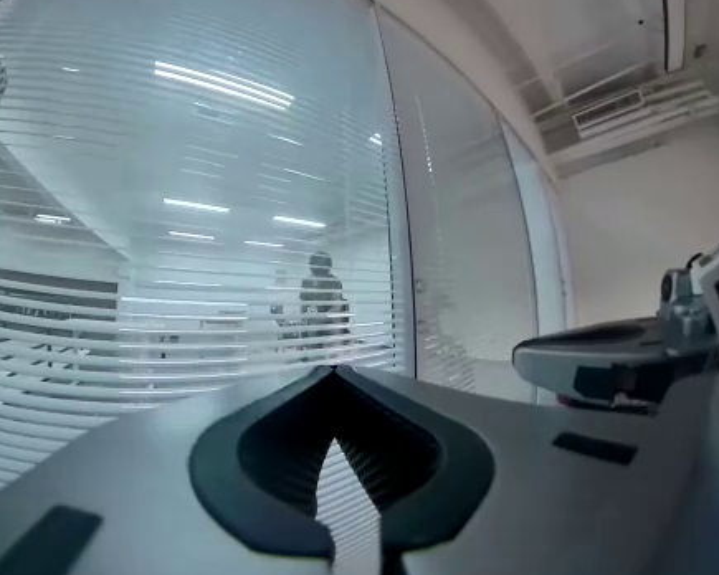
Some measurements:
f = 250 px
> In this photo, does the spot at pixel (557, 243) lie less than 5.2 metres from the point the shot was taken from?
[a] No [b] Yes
[b] Yes
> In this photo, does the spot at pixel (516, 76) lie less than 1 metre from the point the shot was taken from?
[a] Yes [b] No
[b] No
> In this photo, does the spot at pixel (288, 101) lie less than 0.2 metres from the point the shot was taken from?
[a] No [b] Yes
[a] No
